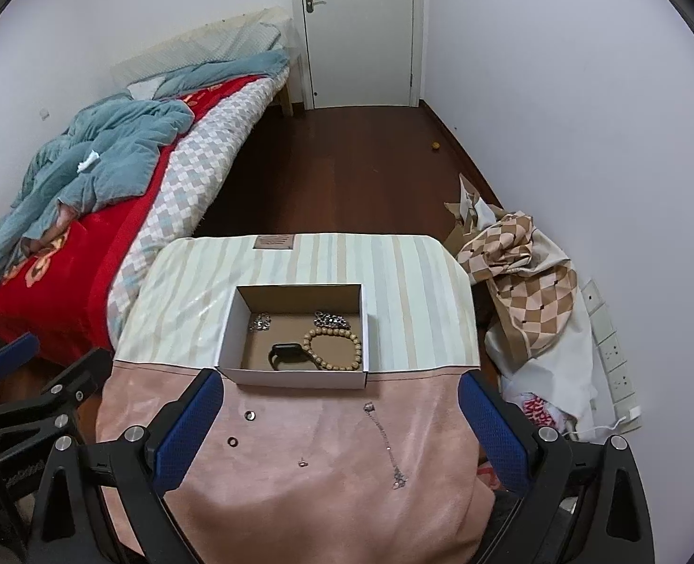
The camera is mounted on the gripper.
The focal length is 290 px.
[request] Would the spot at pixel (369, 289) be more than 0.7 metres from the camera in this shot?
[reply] Nope.
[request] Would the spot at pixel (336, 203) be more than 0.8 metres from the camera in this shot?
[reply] Yep.
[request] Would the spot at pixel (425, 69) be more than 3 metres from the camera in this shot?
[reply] Nope.
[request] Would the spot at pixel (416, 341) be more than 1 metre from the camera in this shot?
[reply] Nope.
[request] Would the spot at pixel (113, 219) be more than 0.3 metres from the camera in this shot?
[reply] Yep.
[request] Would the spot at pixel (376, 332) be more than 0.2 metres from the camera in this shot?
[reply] Yep.
